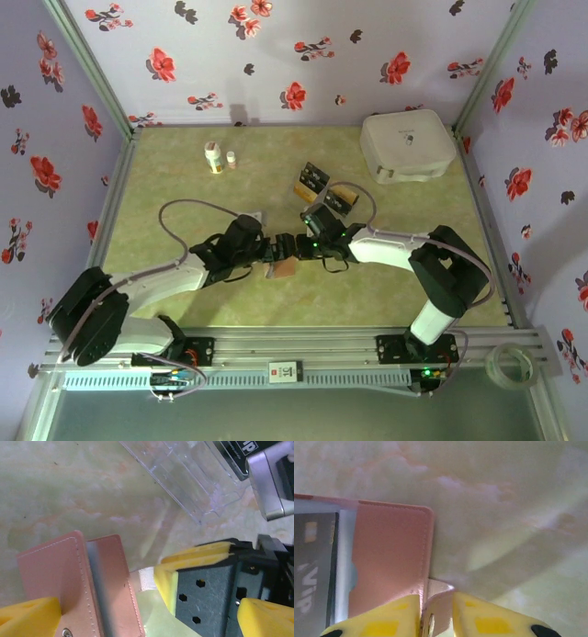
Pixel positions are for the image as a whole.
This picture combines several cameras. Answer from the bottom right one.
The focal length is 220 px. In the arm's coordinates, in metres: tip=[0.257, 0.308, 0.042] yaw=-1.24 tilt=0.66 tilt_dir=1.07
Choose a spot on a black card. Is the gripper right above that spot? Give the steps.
Black card: at (303, 568)
Where the gripper would land: (461, 586)
Gap right in the picture ~ -0.077 m
Gap up in the picture ~ 0.012 m
Picture right, in the arm's axes = (cos(yaw), sin(yaw)) = (cos(-1.24), sin(-1.24)) = (0.325, -0.946)
Picture up, in the arm's axes = (-sin(yaw), cos(yaw)) = (0.946, 0.325)
Move = gap right * picture right + gap up * picture up = -0.077 * (0.325, -0.946) + 0.012 * (0.946, 0.325) = (-0.014, 0.077) m
New position = tip + move = (0.257, 0.308) + (-0.014, 0.077) = (0.243, 0.385) m
Distance to move = sqrt((-0.014)**2 + 0.077**2) = 0.078 m
Lined up (within 0.02 m)? 0.078 >= 0.02, so no
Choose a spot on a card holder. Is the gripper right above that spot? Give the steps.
Card holder: at (391, 551)
Where the gripper would land: (461, 586)
Gap right in the picture ~ -0.041 m
Gap up in the picture ~ 0.018 m
Picture right, in the arm's axes = (cos(yaw), sin(yaw)) = (cos(-1.24), sin(-1.24)) = (0.325, -0.946)
Picture up, in the arm's axes = (-sin(yaw), cos(yaw)) = (0.946, 0.325)
Move = gap right * picture right + gap up * picture up = -0.041 * (0.325, -0.946) + 0.018 * (0.946, 0.325) = (0.004, 0.045) m
New position = tip + move = (0.257, 0.308) + (0.004, 0.045) = (0.261, 0.353) m
Distance to move = sqrt(0.004**2 + 0.045**2) = 0.045 m
Lined up (within 0.02 m)? 0.045 >= 0.02, so no
